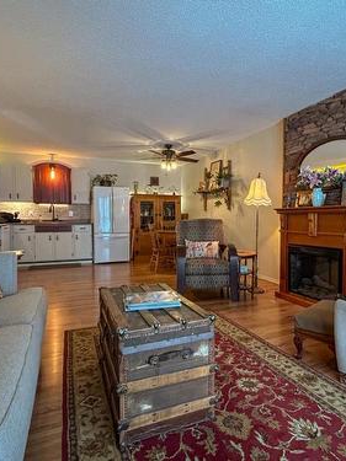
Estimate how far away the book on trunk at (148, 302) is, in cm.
169.6
